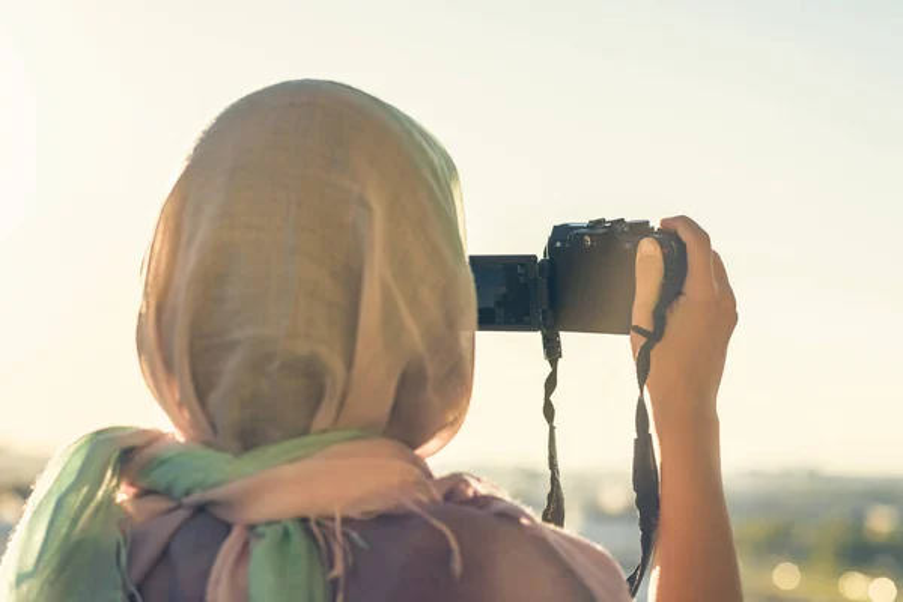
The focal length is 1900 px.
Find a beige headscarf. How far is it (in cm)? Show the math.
Pixel: (310, 277)
Edge pixels: (295, 437), (331, 85)
Size in pixels = sqrt((331 - 295)^2 + (437 - 85)^2) = 354 px
Actual size: about 23.8 cm
Depth = focal length * actual size / size in pixels = 1900 * 23.8 / 354 = 127.7 cm
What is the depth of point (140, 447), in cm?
129.9
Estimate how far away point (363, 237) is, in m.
1.263
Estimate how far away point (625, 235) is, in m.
1.584
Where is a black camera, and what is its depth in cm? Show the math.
Pixel: (574, 279)
Edge pixels: (477, 303), (685, 253)
Size in pixels = sqrt((685 - 477)^2 + (303 - 253)^2) = 214 px
Actual size: about 17.8 cm
Depth = focal length * actual size / size in pixels = 1900 * 17.8 / 214 = 158.0 cm
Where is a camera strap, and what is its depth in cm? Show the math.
Pixel: (646, 455)
Edge pixels: (634, 596), (658, 307)
Size in pixels = sqrt((658 - 634)^2 + (596 - 307)^2) = 290 px
Actual size: about 22.9 cm
Depth = focal length * actual size / size in pixels = 1900 * 22.9 / 290 = 150.0 cm
